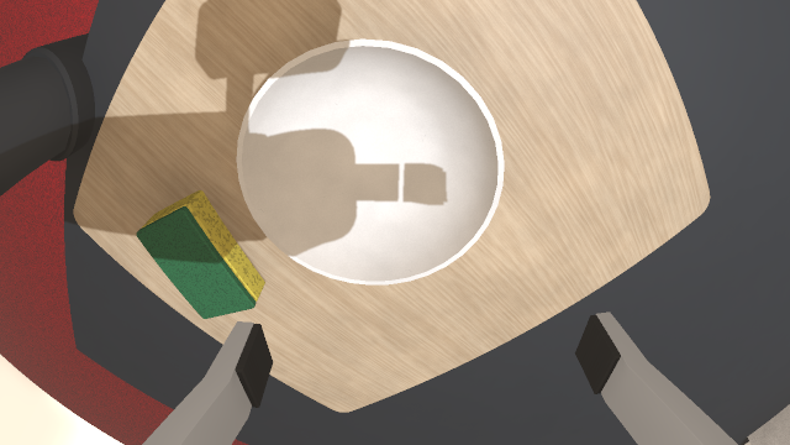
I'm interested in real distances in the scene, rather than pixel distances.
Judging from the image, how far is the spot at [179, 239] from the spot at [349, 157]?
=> 124 millimeters
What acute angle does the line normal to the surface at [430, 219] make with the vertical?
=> 40°
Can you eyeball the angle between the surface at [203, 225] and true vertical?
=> 2°
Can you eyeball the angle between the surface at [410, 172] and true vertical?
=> 90°
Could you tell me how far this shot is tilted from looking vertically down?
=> 33°
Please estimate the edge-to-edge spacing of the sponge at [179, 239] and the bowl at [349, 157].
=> 49 millimeters
